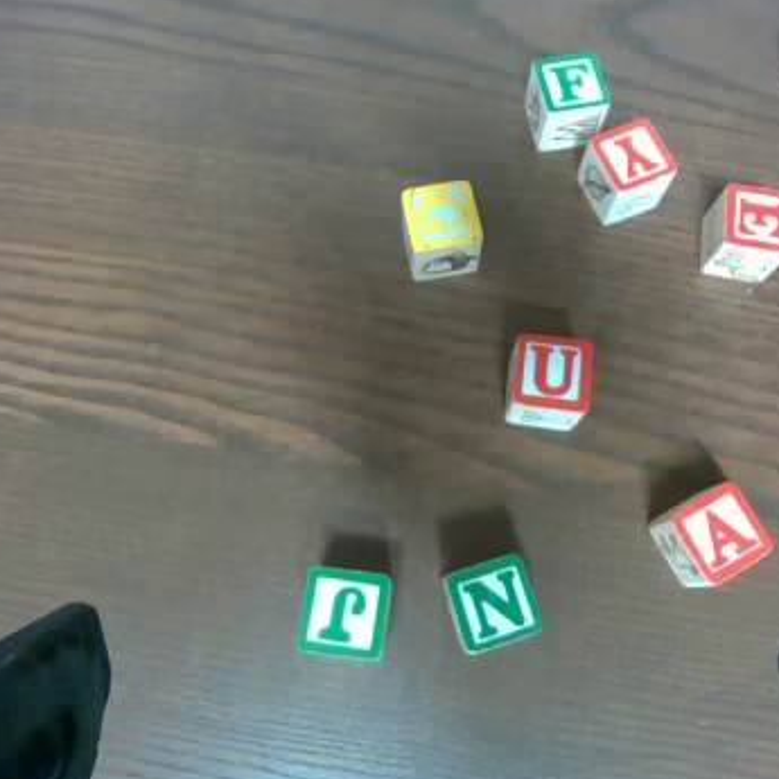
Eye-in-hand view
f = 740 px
**Question:** Say how far the tool tip is from the green-lettered cube located at (x=565, y=98).
a: 292 millimetres b: 567 millimetres
**Answer:** a

**Question:** If I wanted my jaws lined up with the green-edged block located at (x=491, y=590), how far would I slide sideways? Measure in millimeters.
**Answer:** Right by 19 millimetres.

**Question:** How far forward along the tool axis does the green-edged block located at (x=491, y=590) sit relative to the gripper's fingertips?
a: 256 millimetres b: 136 millimetres
**Answer:** b

